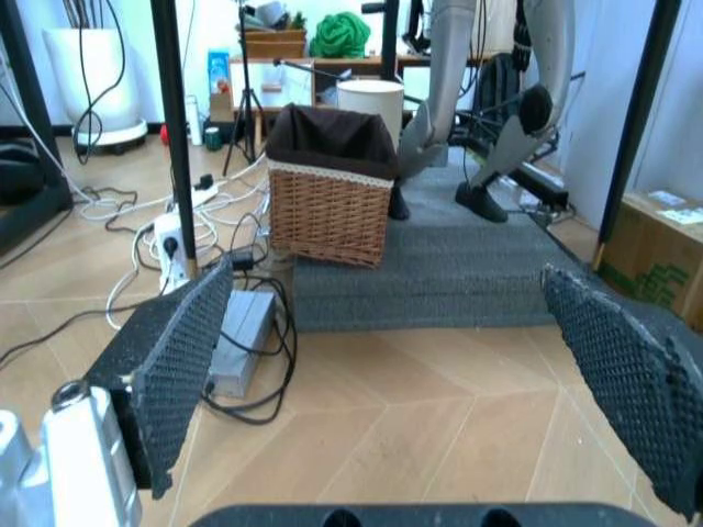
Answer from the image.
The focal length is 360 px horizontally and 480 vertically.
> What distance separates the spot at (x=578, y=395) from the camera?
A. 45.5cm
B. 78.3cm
B. 78.3cm
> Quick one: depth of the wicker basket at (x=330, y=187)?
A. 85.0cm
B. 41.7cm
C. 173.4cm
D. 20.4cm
A. 85.0cm
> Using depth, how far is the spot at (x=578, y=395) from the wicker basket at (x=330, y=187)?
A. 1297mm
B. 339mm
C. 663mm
C. 663mm
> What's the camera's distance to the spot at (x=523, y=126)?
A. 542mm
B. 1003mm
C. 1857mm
B. 1003mm
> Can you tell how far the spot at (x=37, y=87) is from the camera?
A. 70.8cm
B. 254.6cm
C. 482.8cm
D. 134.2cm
D. 134.2cm
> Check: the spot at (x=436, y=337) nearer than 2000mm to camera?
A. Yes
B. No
A. Yes
